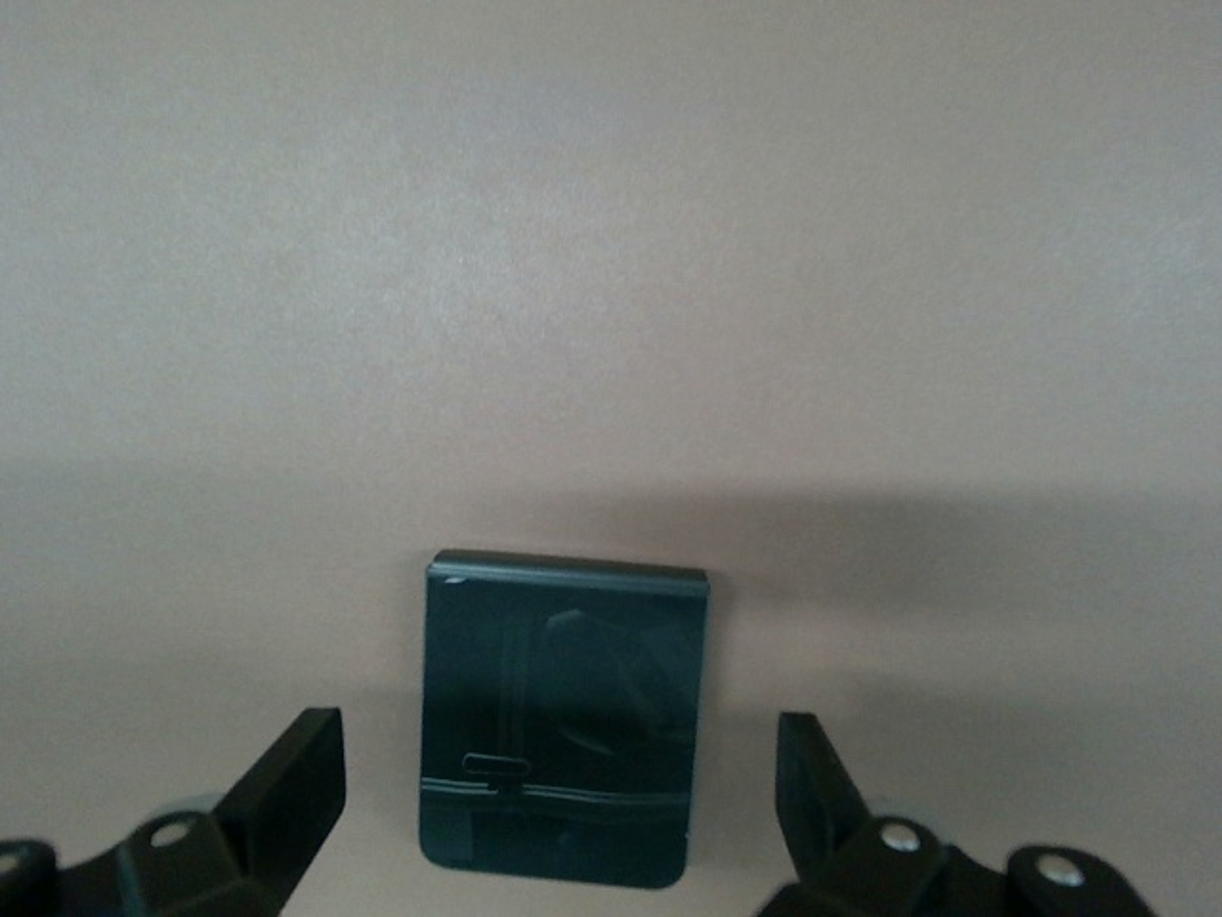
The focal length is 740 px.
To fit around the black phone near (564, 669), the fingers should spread 0.071 metres.
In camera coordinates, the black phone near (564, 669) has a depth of 0.189 metres.
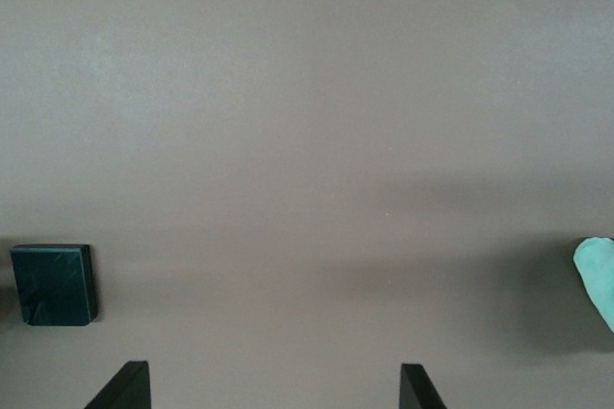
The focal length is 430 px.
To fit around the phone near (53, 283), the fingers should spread 0.077 metres.
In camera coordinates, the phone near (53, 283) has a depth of 0.426 metres.
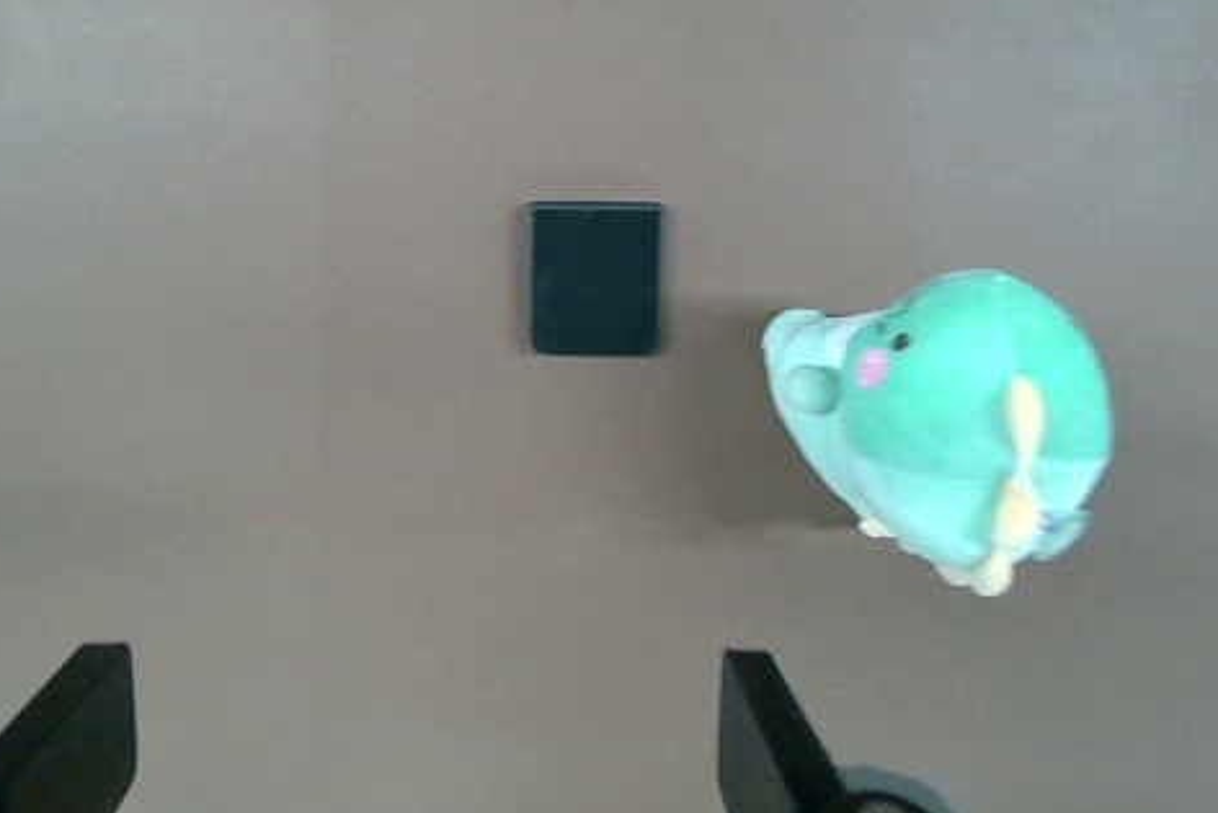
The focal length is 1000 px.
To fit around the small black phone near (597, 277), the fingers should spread 0.075 metres.
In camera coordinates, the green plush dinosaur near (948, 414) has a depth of 0.392 metres.
